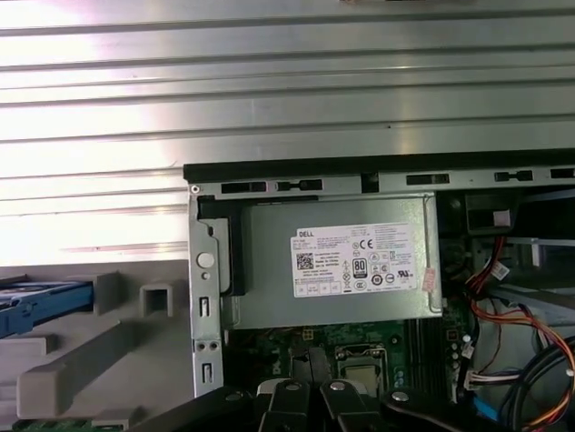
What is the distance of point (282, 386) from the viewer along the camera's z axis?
4.33 inches

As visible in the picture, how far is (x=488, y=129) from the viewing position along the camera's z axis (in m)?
0.39

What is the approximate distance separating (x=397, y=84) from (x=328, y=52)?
8.3 cm

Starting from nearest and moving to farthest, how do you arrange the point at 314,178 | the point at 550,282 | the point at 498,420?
the point at 314,178 → the point at 498,420 → the point at 550,282

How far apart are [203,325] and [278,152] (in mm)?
226

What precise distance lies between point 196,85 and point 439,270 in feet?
1.00

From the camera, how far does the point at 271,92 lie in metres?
0.39

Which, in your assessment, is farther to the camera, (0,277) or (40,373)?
(0,277)

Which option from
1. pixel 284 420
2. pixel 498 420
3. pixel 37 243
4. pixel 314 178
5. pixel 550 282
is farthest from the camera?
pixel 37 243

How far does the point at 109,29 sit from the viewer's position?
38.6 centimetres

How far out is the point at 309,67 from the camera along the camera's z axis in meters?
0.39

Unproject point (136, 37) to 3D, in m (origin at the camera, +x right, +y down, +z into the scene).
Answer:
(-0.163, -0.192, 0.387)

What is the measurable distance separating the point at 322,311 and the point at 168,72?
1.011 ft

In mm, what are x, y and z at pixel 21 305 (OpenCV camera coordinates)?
(-181, 60, 240)

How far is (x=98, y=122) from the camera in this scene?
15.04 inches

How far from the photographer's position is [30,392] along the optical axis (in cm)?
22.7

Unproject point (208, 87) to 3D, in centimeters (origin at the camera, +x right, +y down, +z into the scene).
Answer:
(-8.5, -13.8, 38.7)

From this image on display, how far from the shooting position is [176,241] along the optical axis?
37.9 centimetres

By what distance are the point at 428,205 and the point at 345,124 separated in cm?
18.9

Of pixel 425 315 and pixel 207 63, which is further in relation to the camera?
pixel 207 63

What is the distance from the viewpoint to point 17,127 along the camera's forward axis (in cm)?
37.9

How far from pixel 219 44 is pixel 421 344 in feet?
1.24

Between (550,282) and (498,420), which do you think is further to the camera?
(550,282)
